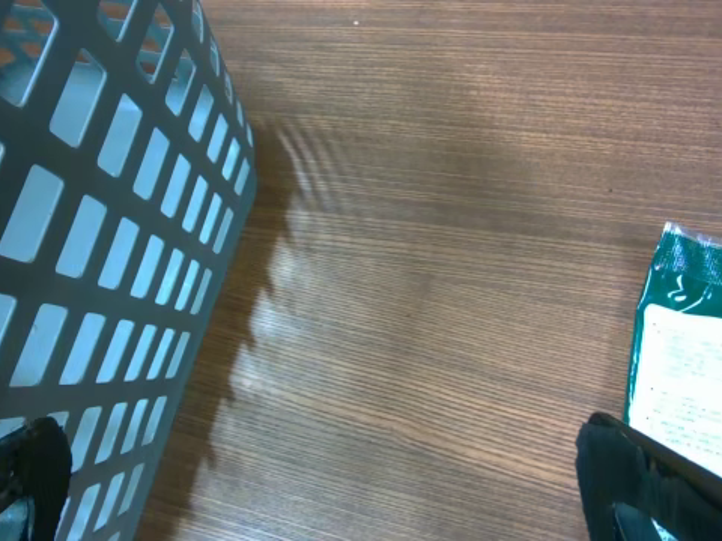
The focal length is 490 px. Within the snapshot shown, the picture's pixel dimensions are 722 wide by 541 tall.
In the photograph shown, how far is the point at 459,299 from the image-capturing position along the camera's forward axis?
0.978 ft

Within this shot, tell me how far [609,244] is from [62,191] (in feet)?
0.919

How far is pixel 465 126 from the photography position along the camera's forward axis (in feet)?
1.064

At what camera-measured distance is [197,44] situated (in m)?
0.200

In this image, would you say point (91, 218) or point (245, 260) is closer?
point (91, 218)

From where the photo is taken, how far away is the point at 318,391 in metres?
0.296

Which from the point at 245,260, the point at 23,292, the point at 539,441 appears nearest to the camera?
the point at 23,292

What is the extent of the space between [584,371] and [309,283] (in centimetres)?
16.8

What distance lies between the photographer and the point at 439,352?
0.292m

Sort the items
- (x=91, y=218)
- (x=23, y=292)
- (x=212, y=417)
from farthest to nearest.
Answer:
(x=212, y=417)
(x=91, y=218)
(x=23, y=292)

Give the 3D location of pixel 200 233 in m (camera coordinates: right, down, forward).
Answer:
(-0.083, -0.019, 0.246)

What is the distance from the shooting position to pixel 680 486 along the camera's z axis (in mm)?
67

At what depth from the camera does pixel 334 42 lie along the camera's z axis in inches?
13.97

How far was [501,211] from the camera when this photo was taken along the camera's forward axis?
1.008ft

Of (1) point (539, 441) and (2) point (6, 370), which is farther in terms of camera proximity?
(1) point (539, 441)

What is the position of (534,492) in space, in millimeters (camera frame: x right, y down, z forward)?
(93, 119, 268)

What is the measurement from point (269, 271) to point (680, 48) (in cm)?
29.3

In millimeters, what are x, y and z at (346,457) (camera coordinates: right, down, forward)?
(-9, 110, 285)

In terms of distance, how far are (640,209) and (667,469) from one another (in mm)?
264

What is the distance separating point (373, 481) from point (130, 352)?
0.157 m

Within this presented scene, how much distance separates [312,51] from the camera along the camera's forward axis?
0.356 metres

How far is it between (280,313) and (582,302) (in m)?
0.180
